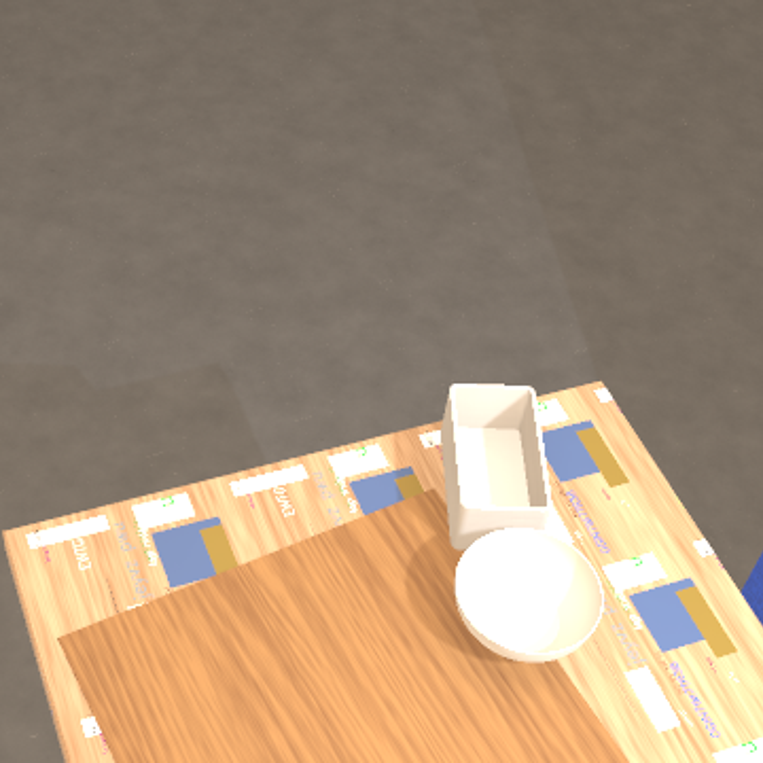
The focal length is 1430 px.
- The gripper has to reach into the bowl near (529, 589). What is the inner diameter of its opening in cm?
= 11
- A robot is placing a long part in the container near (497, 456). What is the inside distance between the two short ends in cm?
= 12
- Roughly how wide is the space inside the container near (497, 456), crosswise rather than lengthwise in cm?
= 6
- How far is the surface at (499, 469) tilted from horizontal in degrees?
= 0
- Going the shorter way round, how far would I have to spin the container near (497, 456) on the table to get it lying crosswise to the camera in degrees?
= 88
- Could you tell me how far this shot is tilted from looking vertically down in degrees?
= 42
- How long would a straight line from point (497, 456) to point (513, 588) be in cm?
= 13
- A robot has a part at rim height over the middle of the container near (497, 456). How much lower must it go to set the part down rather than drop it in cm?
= 5
